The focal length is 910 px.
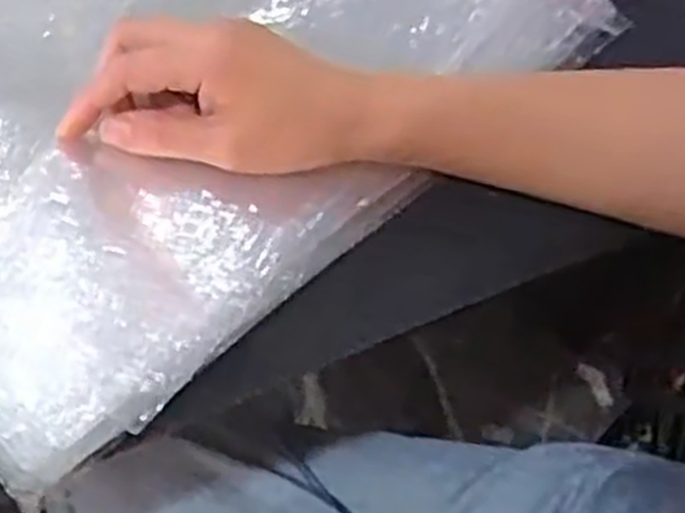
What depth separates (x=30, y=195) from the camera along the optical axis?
1.207 feet

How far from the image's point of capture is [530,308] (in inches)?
53.20

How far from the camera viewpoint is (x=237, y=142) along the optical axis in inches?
15.07

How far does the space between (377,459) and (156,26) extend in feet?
1.130

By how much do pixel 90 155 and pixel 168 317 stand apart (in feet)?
0.320

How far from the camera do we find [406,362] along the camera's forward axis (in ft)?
4.424

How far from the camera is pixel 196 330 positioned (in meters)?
0.348

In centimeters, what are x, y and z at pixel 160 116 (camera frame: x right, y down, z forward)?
(-7.8, -6.0, 38.4)

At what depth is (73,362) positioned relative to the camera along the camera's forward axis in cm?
31.9

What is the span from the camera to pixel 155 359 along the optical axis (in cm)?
33.0

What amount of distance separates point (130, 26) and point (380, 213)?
5.46 inches

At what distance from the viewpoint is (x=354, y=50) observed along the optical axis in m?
0.465

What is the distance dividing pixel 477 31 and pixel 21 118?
23.1cm

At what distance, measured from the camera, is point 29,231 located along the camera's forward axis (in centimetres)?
35.7

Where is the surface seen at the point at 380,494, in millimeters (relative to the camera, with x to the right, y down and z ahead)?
(18, 147, 616)

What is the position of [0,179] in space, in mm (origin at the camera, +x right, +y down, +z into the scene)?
(-144, -31, 365)
